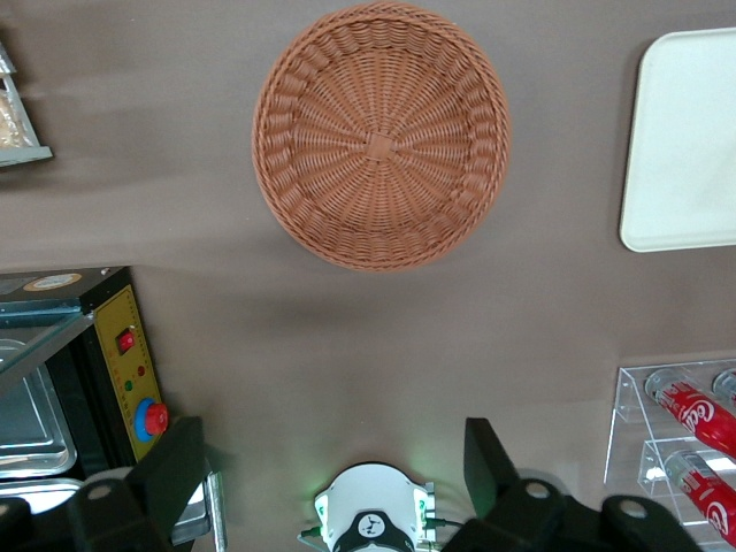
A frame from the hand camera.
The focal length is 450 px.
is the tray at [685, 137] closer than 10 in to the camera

no

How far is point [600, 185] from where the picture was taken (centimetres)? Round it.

58 cm, roughly.

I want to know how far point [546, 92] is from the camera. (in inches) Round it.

It's roughly 21 in from the lens.

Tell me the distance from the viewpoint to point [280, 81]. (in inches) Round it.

19 in.

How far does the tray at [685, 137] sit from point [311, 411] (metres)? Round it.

About 0.64 m apart.

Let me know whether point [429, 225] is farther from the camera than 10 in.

yes

